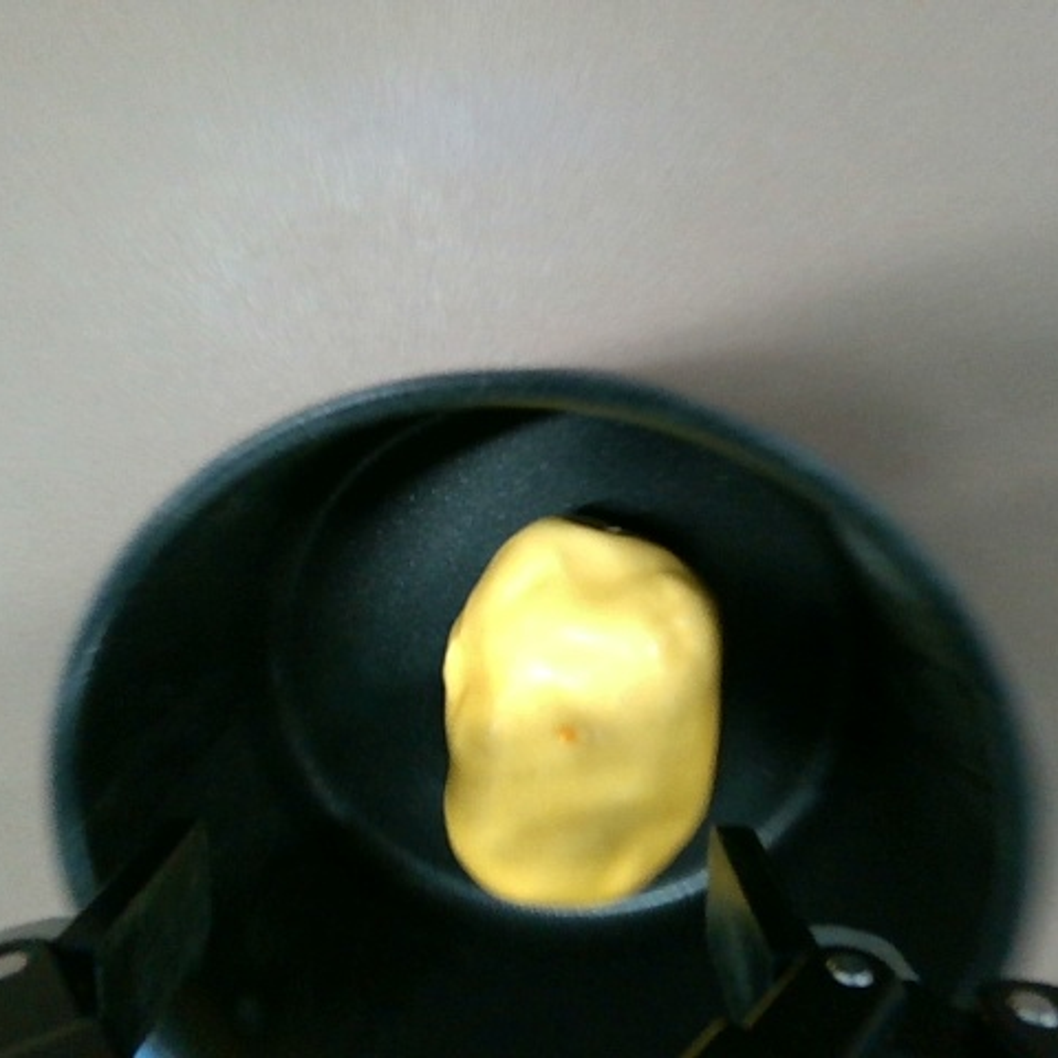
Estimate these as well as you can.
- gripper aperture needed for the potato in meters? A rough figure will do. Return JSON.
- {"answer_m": 0.06}
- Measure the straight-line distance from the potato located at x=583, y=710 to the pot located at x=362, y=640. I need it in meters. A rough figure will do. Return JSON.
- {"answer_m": 0.07}
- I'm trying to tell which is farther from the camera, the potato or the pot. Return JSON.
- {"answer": "pot"}
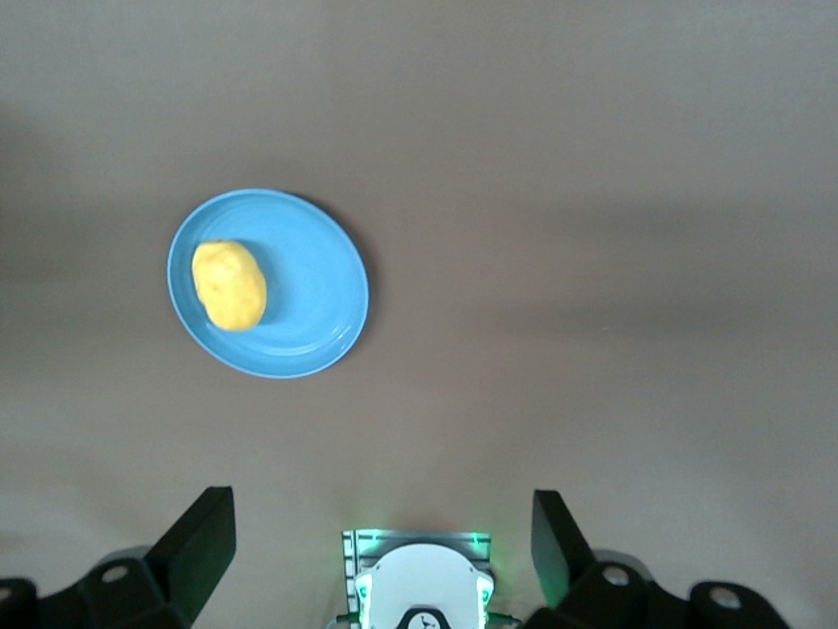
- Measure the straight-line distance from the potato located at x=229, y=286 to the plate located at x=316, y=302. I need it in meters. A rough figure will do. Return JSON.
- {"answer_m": 0.09}
